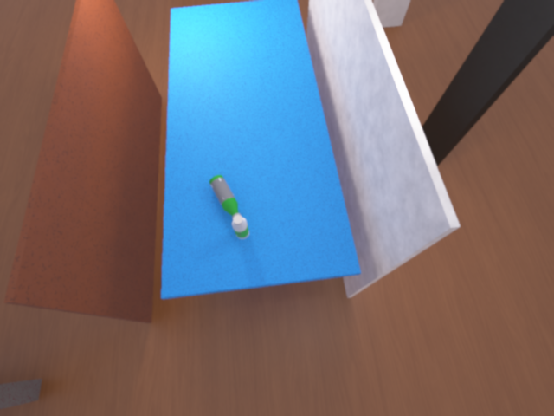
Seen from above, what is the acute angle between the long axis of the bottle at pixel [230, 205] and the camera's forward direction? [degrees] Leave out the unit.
28
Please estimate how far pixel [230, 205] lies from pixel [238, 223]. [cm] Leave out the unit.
13
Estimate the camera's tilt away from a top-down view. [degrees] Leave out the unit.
24
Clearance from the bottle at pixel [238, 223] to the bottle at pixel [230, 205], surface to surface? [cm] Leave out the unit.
2
